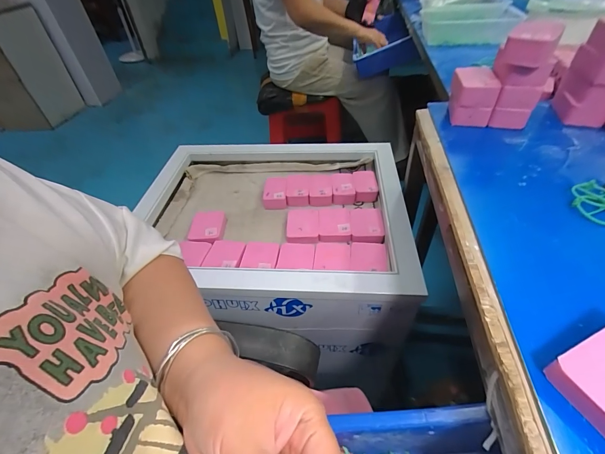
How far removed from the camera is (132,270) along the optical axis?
10.62 inches

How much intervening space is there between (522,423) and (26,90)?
2855 mm

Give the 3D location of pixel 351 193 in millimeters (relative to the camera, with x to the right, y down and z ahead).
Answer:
(97, -67, 599)

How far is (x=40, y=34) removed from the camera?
78.06 inches

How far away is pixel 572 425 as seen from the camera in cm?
16.8

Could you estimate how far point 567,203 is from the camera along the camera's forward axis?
29.4 cm

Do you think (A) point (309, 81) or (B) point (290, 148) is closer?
(B) point (290, 148)

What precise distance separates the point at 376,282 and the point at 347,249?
10.1cm

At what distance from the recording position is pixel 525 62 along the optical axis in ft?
1.106

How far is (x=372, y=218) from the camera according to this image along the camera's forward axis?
552 millimetres

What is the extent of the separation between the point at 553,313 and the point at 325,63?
44.22 inches

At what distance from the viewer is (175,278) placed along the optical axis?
278 millimetres

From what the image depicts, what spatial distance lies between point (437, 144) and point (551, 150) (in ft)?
0.418

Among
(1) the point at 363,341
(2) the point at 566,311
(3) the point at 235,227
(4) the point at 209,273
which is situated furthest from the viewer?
(3) the point at 235,227

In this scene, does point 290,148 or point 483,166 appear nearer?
point 483,166

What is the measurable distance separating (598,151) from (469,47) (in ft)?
1.529

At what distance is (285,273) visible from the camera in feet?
1.477

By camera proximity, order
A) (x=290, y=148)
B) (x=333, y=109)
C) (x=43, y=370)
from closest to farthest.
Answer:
1. (x=43, y=370)
2. (x=290, y=148)
3. (x=333, y=109)

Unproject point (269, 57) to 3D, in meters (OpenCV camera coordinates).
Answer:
(-0.124, -0.635, 1.132)

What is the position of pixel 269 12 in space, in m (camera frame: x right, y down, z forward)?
(-0.110, -0.711, 0.998)

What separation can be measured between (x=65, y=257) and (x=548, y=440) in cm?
30.4

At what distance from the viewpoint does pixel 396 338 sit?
517 millimetres
